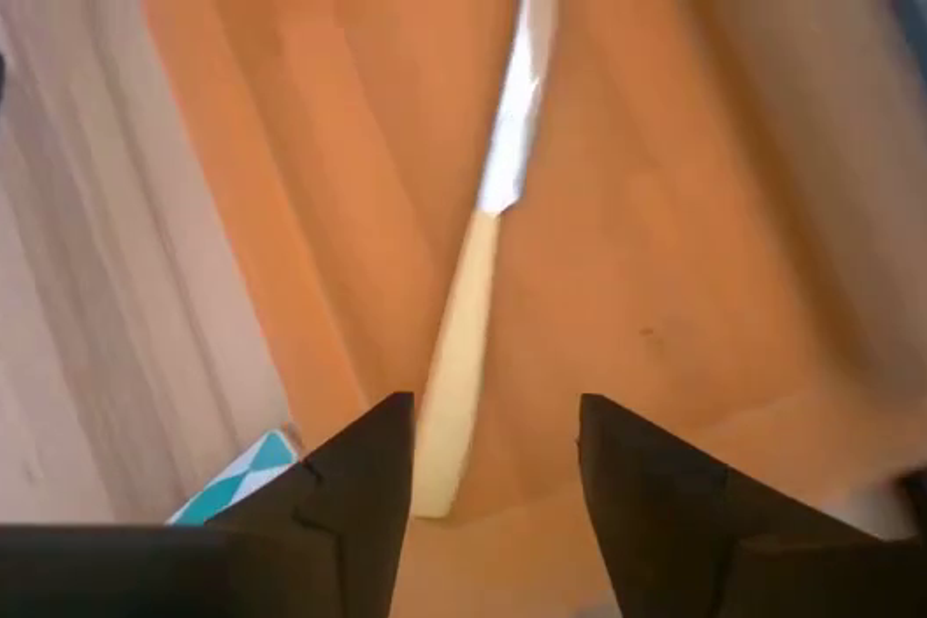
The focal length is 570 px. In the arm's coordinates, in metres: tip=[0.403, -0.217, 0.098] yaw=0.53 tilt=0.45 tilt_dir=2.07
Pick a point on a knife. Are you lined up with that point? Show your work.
Knife: pixel (471, 334)
Spot straight below the gripper: (477, 396)
Offset right in the picture ≈ -0.002 m
Offset up in the picture ≈ 0.022 m
Picture right, in the arm's axes = (cos(yaw), sin(yaw)) = (cos(0.53), sin(0.53)) = (0.863, 0.506)
Picture up, in the arm's axes = (-sin(yaw), cos(yaw)) = (-0.506, 0.863)
Move = offset right × picture right + offset up × picture up = -0.002 × (0.863, 0.506) + 0.022 × (-0.506, 0.863) = (-0.013, 0.018) m
New position = tip + move = (0.403, -0.217) + (-0.013, 0.018) = (0.390, -0.199) m
Distance to move = √((-0.013)² + 0.018²) = 0.022 m
Lined up (within 0.02 m)? 0.022 ≥ 0.02, so no
